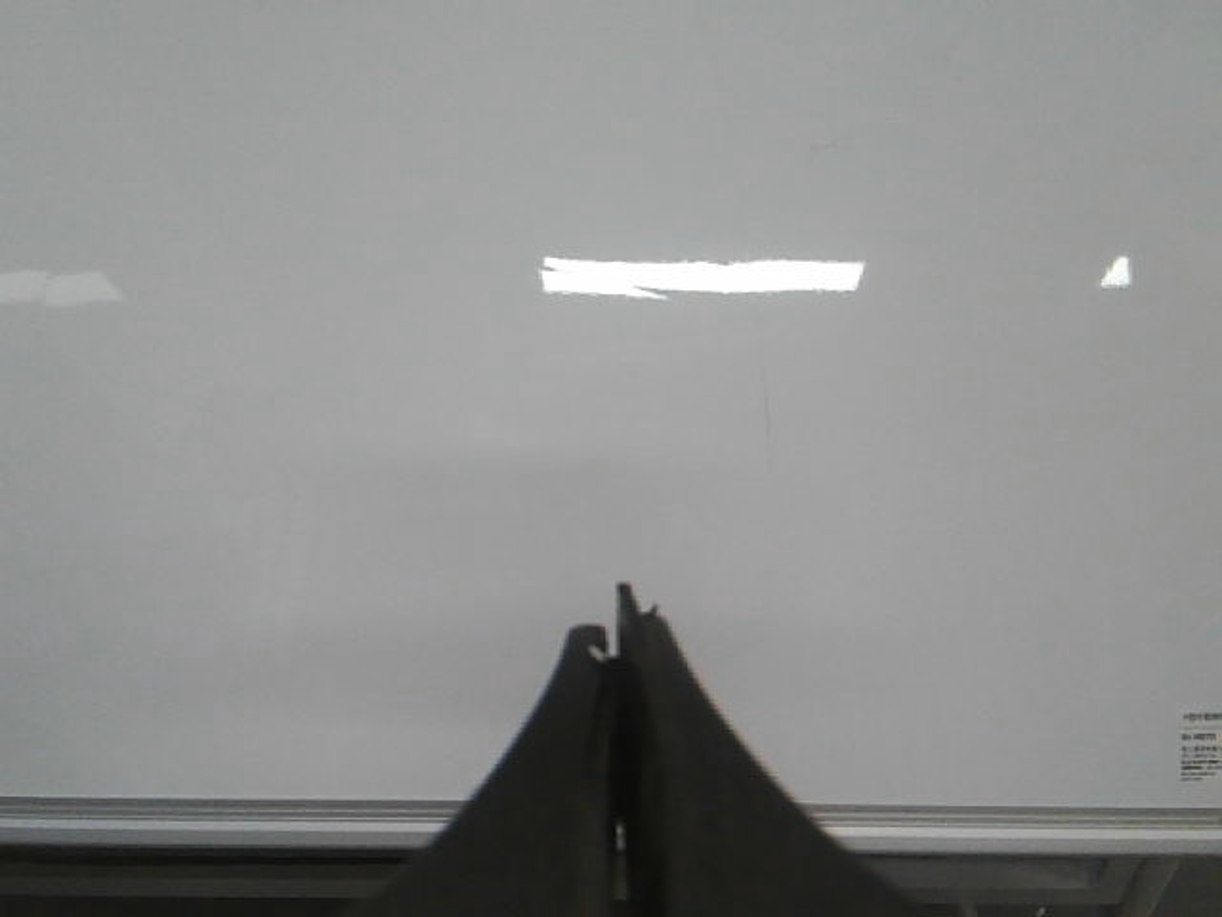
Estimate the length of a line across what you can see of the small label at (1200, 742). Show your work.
Actual size ≈ 2.8 cm
Opposite edges: (1200, 711), (1200, 780)
Apparent size = 780 − 711 = 69 px
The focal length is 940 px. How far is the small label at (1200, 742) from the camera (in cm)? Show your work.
Depth = focal length × actual size ÷ apparent size = 940 × 2.8 ÷ 69 = 38.1 cm
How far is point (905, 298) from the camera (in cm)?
34.9
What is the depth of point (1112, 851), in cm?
36.9
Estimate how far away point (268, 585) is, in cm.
36.6
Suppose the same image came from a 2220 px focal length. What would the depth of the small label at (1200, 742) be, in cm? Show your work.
Depth = focal length × actual size ÷ apparent size = 2220 × 2.8 ÷ 69 = 90.1 cm
